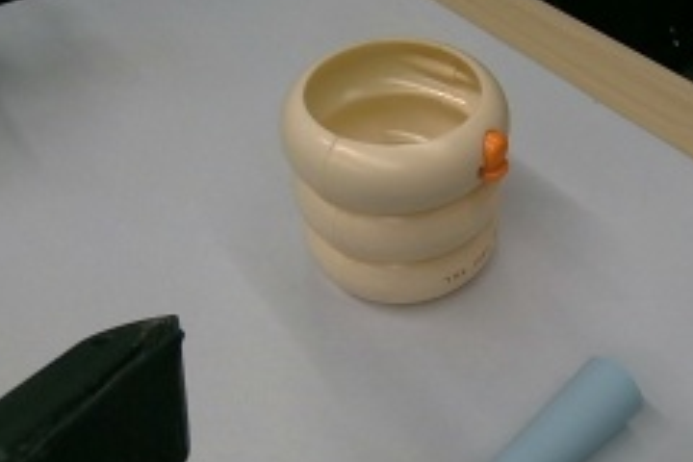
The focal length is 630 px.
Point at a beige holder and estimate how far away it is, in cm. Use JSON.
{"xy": [394, 108], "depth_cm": 31.5}
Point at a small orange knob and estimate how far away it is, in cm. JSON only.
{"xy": [492, 171], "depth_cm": 26.9}
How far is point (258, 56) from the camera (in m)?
0.46
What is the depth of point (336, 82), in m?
0.30
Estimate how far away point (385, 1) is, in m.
0.51
